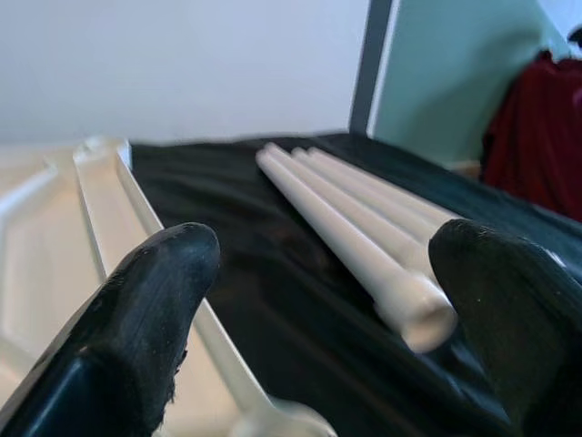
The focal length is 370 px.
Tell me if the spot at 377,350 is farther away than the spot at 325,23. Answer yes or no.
No

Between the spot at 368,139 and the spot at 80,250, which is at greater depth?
spot at 368,139

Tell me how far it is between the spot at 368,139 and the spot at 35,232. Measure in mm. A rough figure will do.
639

